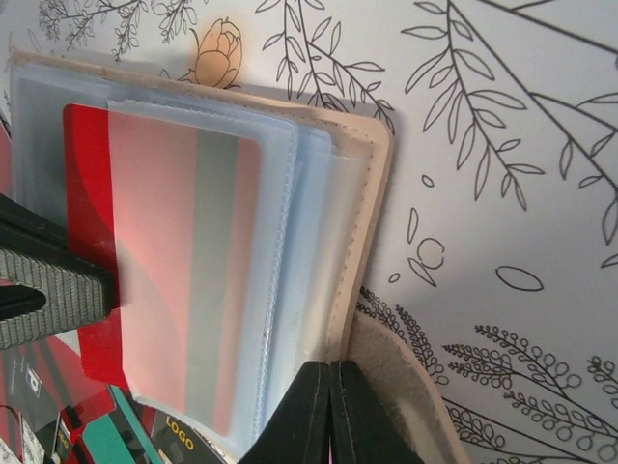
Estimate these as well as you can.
Query: Checking: how far is point (357, 347) from my camera right now?
1. 9.3 cm
2. 20.0 cm
3. 43.1 cm
4. 4.3 cm
Result: 1
Query: What distance separates point (485, 132) from the camera?
1. 14.4 cm
2. 7.1 cm
3. 29.1 cm
4. 59.1 cm
Result: 2
Query: Give me the range from the camera to point (589, 282).
1. 13.2 cm
2. 6.4 cm
Result: 2
Query: I'd like the distance from the camera to point (133, 344).
1. 12.5 cm
2. 3.3 cm
3. 6.4 cm
4. 24.3 cm
Result: 1
